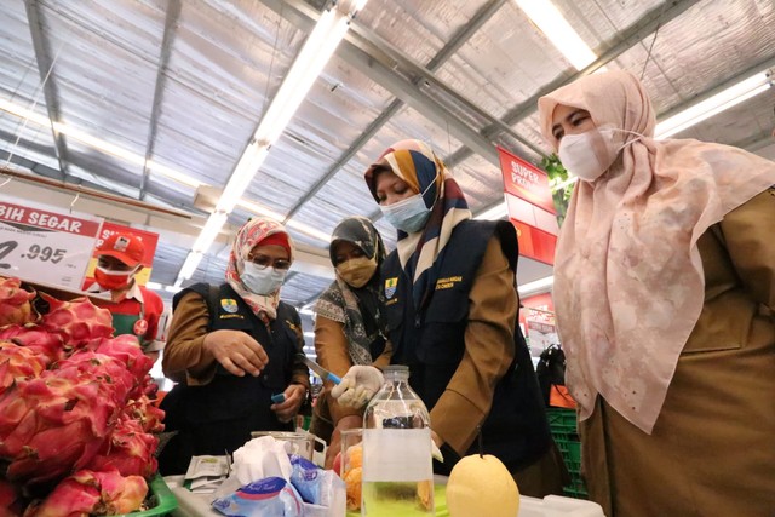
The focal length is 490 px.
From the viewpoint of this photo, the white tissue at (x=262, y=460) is 731 millimetres away.
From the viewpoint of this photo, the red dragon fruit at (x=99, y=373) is 669 millimetres away.
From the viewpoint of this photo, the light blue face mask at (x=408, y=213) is 1268 millimetres away.
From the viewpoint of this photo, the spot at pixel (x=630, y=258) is 1059 millimetres away.
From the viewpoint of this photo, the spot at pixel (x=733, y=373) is 930 millimetres away.
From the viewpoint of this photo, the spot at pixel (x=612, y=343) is 1067 millimetres away.
